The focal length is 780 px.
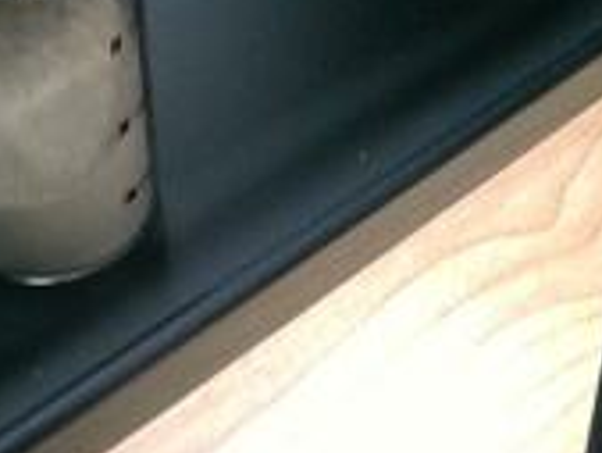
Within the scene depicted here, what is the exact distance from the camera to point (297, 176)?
0.700ft

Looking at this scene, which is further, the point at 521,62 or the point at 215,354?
the point at 521,62

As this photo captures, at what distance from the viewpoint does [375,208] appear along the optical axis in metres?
0.209

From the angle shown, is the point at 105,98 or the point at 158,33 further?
the point at 158,33

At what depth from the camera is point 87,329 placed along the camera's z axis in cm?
17.6

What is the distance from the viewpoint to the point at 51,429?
0.158 m

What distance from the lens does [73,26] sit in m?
0.144

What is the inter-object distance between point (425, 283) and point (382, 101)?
0.064 m

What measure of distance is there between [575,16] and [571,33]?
11 millimetres

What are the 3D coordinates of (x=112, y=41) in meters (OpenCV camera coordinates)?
(-0.038, -0.037, 0.155)

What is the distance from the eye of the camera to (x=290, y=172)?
8.42 inches

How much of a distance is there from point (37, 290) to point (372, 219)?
0.293 feet

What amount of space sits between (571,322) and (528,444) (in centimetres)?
3.7

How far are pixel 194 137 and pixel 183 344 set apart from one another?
6.8 centimetres

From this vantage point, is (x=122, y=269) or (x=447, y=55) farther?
(x=447, y=55)

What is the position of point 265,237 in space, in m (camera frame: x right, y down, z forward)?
(-0.010, 0.003, 0.198)

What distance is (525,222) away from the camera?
0.217 m

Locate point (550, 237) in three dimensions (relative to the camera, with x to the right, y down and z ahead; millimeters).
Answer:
(63, 3, 215)

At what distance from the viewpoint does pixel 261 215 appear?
203 millimetres

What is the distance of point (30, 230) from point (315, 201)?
7.5cm

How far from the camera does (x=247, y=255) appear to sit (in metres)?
0.193
